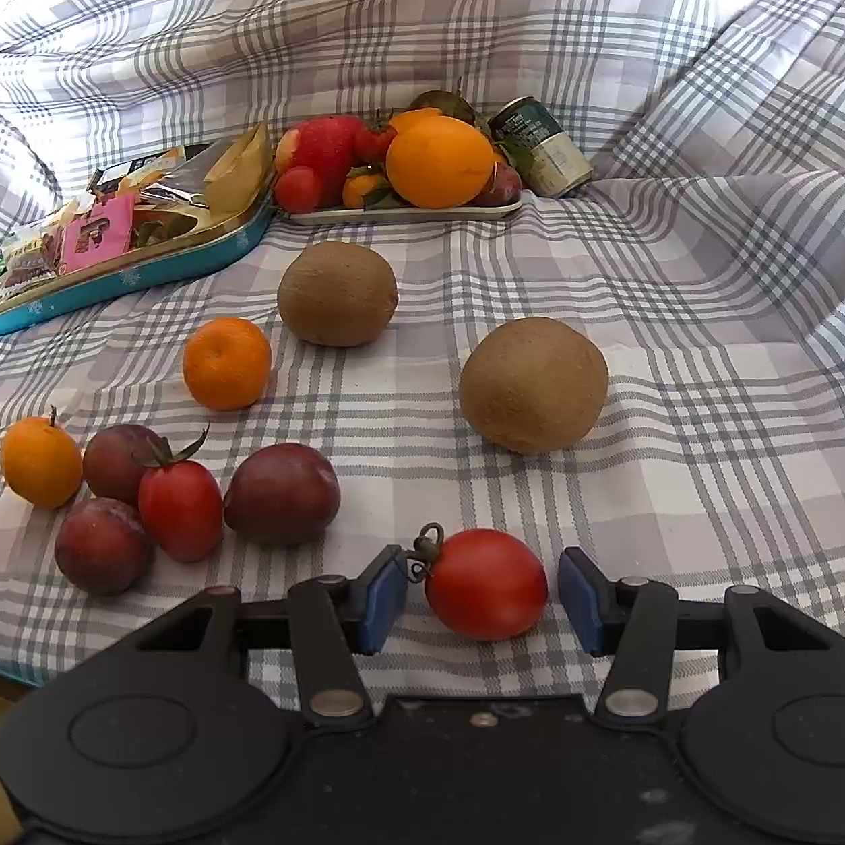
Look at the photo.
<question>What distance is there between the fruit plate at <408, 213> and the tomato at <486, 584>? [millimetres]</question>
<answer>278 mm</answer>
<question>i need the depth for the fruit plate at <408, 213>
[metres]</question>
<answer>0.326 m</answer>
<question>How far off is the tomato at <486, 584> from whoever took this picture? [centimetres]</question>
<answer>13.7 cm</answer>
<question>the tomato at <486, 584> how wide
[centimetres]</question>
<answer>3.5 cm</answer>
